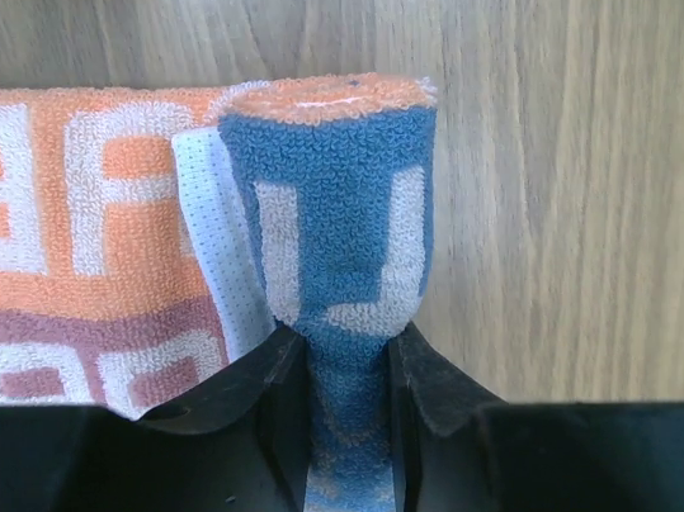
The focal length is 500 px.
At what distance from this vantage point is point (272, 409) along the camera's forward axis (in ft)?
0.268

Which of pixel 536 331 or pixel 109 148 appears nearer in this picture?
pixel 109 148

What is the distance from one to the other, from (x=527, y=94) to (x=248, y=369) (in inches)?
4.40

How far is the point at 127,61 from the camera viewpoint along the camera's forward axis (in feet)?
0.428

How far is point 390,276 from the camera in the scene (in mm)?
107

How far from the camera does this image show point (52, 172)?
13.0 cm

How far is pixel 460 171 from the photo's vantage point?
0.149 meters

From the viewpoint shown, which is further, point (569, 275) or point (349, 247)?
point (569, 275)

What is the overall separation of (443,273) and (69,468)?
0.441 ft

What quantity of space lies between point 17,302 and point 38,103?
0.175ft

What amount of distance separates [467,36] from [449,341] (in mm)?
95

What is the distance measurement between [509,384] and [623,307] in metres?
0.049

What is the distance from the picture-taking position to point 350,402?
0.118 metres

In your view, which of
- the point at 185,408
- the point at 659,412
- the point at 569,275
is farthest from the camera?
the point at 569,275

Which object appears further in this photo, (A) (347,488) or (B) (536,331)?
(B) (536,331)

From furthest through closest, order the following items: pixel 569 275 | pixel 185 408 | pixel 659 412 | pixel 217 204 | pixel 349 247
pixel 569 275 > pixel 217 204 > pixel 349 247 > pixel 185 408 > pixel 659 412

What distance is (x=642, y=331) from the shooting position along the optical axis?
175 mm

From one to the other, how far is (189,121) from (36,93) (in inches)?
1.53

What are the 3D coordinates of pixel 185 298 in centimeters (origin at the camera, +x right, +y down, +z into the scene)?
(-4.5, 1.2, 14.5)

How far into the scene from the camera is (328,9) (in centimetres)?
13.2

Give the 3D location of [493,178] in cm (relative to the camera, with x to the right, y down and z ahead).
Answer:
(4.7, -2.4, 15.1)

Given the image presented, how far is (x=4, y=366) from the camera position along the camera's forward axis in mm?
146

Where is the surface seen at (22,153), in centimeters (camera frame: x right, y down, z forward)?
(-8.0, -2.6, 12.9)
